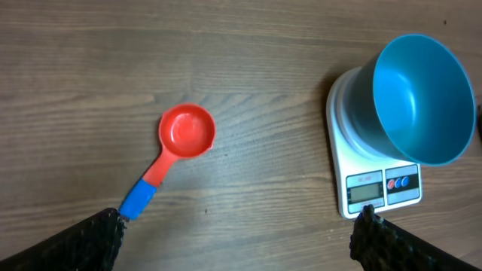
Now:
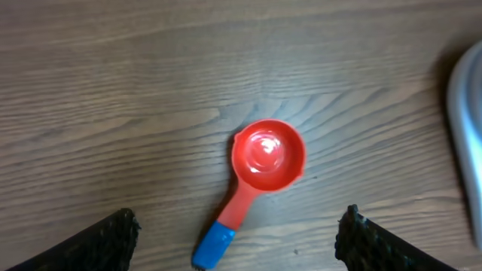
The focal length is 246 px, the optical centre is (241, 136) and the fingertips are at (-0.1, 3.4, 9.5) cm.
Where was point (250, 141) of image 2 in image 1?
[174, 119]
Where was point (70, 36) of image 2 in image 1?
[32, 21]
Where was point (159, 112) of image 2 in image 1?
[104, 92]
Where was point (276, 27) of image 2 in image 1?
[207, 40]
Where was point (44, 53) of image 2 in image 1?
[4, 30]
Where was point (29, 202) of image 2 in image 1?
out of view
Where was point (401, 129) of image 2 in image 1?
[294, 126]
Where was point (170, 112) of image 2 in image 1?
[114, 93]
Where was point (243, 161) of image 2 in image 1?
[167, 133]
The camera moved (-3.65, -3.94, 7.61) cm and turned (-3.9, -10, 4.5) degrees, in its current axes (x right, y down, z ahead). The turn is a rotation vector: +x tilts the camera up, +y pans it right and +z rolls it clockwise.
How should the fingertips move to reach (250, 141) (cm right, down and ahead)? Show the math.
In image 1: (174, 119)
Lens distortion: small
With the camera's turn undone = (174, 119) rotated by (3.9, 10, -4.5) degrees = (216, 106)
Disparity in y = 106 - 141 = -35 px
Pixels from centre = 106 - 136 = -30 px
Depth = (focal length * move down - pixels from centre * move ahead) / disparity = (246 * (-3.94) - (-30) * 7.61) / (-35) = (-969.24 - (-228.3)) / (-35) = -740.94 / (-35) = 21.2 cm
Right of the camera = (x - centre x) * depth / focal length = (250 - 241) * 21.2 / 246 = 0.8 cm
Down from the camera = (y - centre y) * depth / focal length = (141 - 136) * 21.2 / 246 = 0.4 cm
Offset = (right, down, depth) - fingertips = (0.8, 0.4, 21.2) - (-0.1, 3.4, 9.5) = (0.9, -3.0, 11.7) cm
Would the fingertips close on that exact spot? no
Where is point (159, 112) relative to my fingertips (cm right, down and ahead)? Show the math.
In image 1: (104, 92)
Lens distortion: small
With the camera's turn undone = (104, 92) rotated by (3.9, 10, -4.5) degrees = (151, 87)
Disparity in y = 87 - 112 = -25 px
Pixels from centre = 87 - 136 = -49 px
Depth = (focal length * move down - pixels from centre * move ahead) / disparity = (246 * (-3.94) - (-49) * 7.61) / (-25) = (-969.24 - (-372.89)) / (-25) = -596.35 / (-25) = 23.9 cm
Right of the camera = (x - centre x) * depth / focal length = (159 - 241) * 23.9 / 246 = -8.0 cm
Down from the camera = (y - centre y) * depth / focal length = (112 - 136) * 23.9 / 246 = -2.3 cm
Offset = (right, down, depth) - fingertips = (-8.0, -2.3, 23.9) - (-0.1, 3.4, 9.5) = (-7.9, -5.7, 14.4) cm
Would the fingertips close on that exact spot? no
